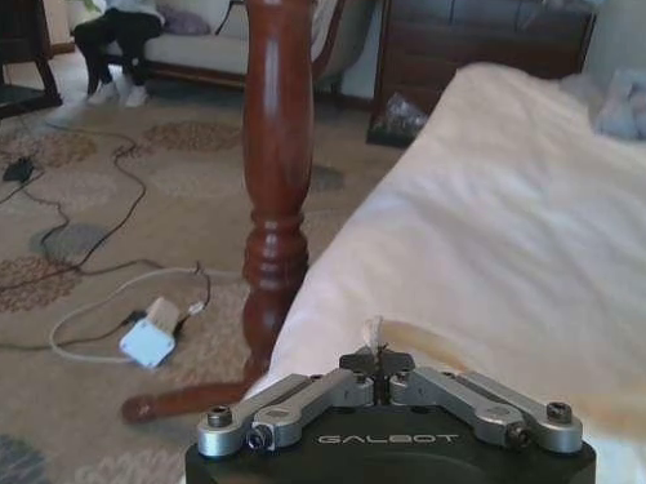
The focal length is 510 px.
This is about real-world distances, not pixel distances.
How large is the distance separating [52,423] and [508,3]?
2.841 m

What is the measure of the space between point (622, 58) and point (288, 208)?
10.489 ft

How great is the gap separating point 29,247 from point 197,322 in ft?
2.342

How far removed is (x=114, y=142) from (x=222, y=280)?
1.480 m

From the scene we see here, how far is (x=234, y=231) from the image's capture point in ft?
6.121

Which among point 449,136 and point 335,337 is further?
point 449,136

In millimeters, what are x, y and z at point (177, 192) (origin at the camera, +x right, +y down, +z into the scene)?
(-603, -204, 2142)

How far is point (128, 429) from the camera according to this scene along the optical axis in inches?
41.43

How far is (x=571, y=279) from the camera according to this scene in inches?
18.76

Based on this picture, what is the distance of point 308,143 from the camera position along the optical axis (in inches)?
28.27

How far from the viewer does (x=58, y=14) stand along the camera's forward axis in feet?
14.763

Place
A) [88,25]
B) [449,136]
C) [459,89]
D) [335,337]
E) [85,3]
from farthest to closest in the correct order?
[85,3] → [88,25] → [459,89] → [449,136] → [335,337]

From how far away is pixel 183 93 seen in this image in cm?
368.9

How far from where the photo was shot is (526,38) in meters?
2.767

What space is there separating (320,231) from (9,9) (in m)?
2.318

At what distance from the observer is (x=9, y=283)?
1492mm

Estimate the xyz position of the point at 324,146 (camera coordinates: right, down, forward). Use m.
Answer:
(0.010, -0.540, 2.889)

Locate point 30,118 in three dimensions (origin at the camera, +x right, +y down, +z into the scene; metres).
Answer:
(-1.638, -0.694, 2.909)

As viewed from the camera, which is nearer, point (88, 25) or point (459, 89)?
point (459, 89)

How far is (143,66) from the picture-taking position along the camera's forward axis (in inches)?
128.87

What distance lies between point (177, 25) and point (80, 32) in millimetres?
631

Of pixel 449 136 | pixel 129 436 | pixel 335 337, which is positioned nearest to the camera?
pixel 335 337

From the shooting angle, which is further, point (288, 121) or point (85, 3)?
point (85, 3)
